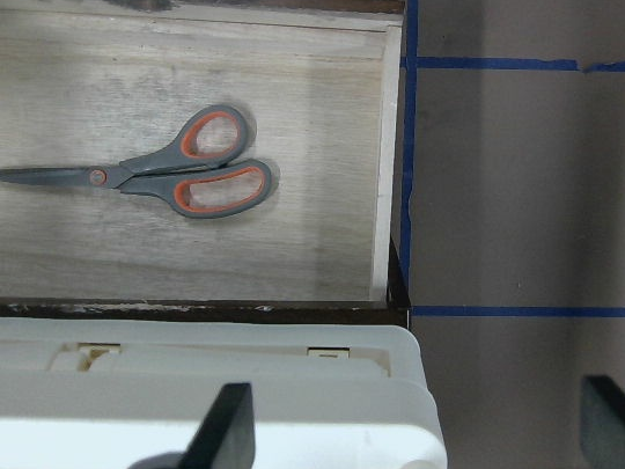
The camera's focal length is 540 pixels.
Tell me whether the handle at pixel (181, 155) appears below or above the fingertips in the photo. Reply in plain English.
In the photo, the handle at pixel (181, 155) is above the fingertips.
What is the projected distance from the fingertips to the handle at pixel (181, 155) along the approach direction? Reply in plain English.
The handle at pixel (181, 155) lies ahead of the gripper tips, along the gripper axis, by 8.7 inches.
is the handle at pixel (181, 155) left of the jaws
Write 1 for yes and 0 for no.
1
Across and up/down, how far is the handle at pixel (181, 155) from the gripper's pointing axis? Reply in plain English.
Aligning the claw with the handle at pixel (181, 155) in the end effector's frame takes 5.8 inches to the left and 2.5 inches up.
